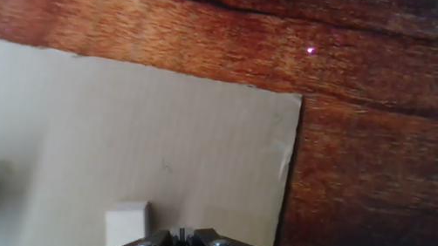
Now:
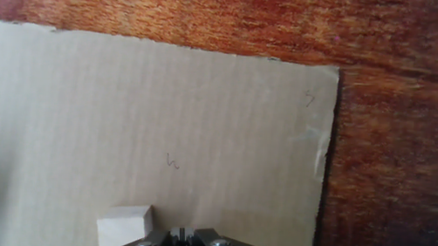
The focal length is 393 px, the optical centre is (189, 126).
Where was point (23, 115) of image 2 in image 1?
[44, 124]
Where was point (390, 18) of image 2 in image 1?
[343, 57]
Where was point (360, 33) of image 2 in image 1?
[319, 68]
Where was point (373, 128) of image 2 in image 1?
[326, 143]
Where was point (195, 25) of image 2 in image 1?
[189, 56]
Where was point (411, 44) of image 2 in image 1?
[358, 78]
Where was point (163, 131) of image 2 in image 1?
[161, 141]
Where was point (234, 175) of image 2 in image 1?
[217, 178]
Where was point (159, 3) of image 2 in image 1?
[161, 37]
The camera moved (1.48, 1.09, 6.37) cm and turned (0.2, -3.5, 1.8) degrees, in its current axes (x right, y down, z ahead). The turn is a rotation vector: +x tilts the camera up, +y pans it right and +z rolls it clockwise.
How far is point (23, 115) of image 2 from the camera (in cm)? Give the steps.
Same point in image 1: (44, 124)
Lens distortion: small
Corrected for the turn = (44, 124) rotated by (-0.2, 3.5, -1.8) degrees = (71, 129)
Shift in x = 71 - 23 = 48 px
Pixels from centre = 71 - 189 = -118 px
Depth = (focal length × move right - pixels from centre × move ahead) / shift = (393 × 1.48 - (-118) × 6.37) / 48 = (581.64 - (-751.66)) / 48 = 1333.3 / 48 = 27.8 cm
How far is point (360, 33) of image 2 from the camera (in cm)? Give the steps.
Same point in image 1: (319, 68)
Lens distortion: small
Corrected for the turn = (319, 68) rotated by (-0.2, 3.5, -1.8) degrees = (344, 64)
Shift in y = 64 - 33 = 31 px
Pixels from centre = 64 - 126 = -62 px
Depth = (focal length × move down - pixels from centre × move ahead) / shift = (393 × 1.09 - (-62) × 6.37) / 31 = (428.37 - (-394.94)) / 31 = 823.31 / 31 = 26.6 cm
